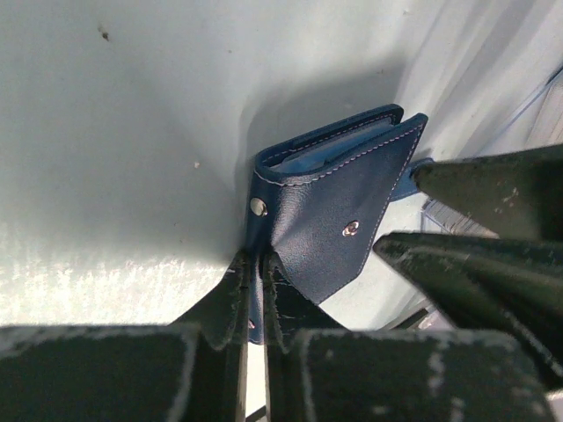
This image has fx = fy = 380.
**From the viewpoint of this shot, is pixel (471, 265) under 60 mm away? (Y/N)**
N.

**Depth reading at pixel (274, 153)? Report lengths in millimeters. A rough figure will do.**
121 mm.

**In this picture, how far from the camera is pixel (119, 322)? Report lengths in millimeters. A rough figure will do.**
127 mm.

